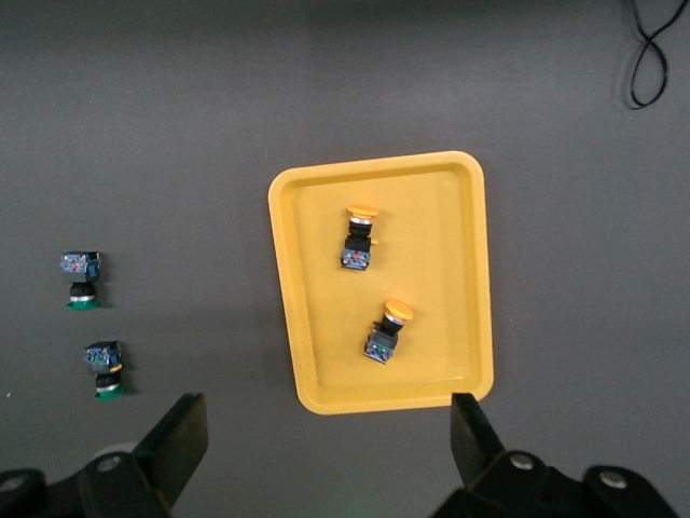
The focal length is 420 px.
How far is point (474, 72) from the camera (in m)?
0.506
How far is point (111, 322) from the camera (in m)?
0.599
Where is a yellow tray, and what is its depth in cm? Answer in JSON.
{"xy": [429, 258], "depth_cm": 55.4}
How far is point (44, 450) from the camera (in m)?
0.650
